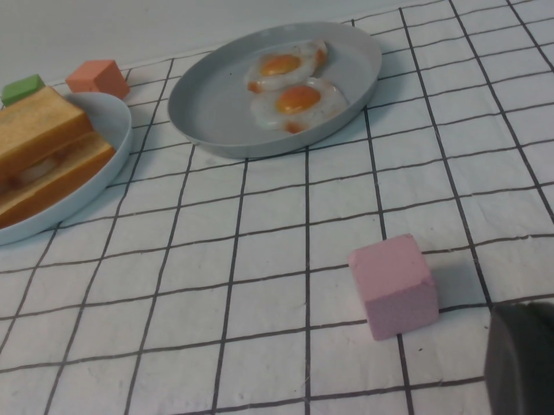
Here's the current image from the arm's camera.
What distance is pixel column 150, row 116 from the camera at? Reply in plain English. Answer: In camera coordinates, pixel column 150, row 116 has a depth of 49.8 centimeters.
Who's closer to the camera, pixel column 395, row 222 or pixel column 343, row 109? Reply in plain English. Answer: Comparing pixel column 395, row 222 with pixel column 343, row 109, the nearer to the camera is pixel column 395, row 222.
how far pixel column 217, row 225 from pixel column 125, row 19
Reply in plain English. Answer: Going straight from pixel column 217, row 225 to pixel column 125, row 19 covers 30.8 centimeters.
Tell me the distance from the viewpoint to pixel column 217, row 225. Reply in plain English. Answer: Relative to the camera, pixel column 217, row 225 sits at a depth of 36.5 centimeters.
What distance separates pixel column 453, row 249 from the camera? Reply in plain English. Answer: Along the camera's viewing axis, pixel column 453, row 249 is 29.4 centimeters out.
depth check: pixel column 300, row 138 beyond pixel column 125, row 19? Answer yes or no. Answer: No
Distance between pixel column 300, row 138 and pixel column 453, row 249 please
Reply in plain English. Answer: Between pixel column 300, row 138 and pixel column 453, row 249, the distance is 14.6 centimeters.
